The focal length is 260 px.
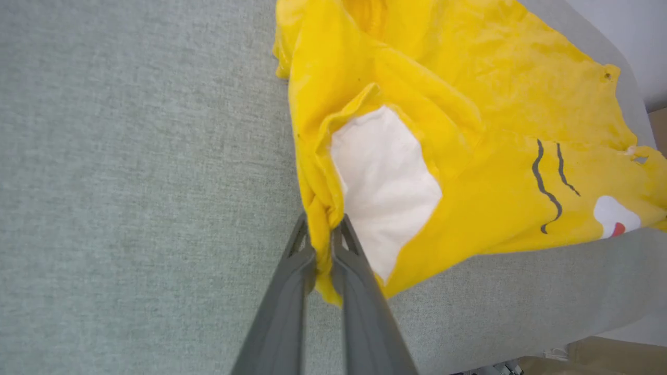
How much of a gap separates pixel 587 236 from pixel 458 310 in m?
0.111

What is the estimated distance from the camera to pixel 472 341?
7.06 inches

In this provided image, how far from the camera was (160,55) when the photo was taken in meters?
0.113

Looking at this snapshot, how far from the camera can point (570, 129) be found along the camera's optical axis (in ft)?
0.736

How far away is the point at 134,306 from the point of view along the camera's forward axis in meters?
0.105

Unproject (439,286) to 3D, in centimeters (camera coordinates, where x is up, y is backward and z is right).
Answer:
(-6.9, -16.7, 7.0)

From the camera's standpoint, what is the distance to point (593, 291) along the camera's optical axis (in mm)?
242

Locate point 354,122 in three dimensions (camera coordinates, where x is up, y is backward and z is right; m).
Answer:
(0.026, -0.117, 0.010)

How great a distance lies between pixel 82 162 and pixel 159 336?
0.080 m

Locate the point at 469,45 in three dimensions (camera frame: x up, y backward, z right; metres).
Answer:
(0.098, -0.185, 0.101)

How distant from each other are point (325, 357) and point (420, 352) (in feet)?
0.215

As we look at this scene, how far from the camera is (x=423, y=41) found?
0.161m

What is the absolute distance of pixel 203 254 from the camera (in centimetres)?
11.6

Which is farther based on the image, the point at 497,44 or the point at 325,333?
the point at 497,44

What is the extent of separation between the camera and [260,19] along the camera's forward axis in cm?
13.2

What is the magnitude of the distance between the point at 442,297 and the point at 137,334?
0.549ft

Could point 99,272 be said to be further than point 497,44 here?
No

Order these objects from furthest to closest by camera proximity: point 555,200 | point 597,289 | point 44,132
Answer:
point 597,289 → point 555,200 → point 44,132

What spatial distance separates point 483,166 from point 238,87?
15.5 cm

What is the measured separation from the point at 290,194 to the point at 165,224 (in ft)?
0.184

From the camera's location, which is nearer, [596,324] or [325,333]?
[325,333]

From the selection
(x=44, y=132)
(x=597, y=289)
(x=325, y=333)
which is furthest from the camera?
(x=597, y=289)

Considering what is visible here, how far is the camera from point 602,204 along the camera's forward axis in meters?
0.196
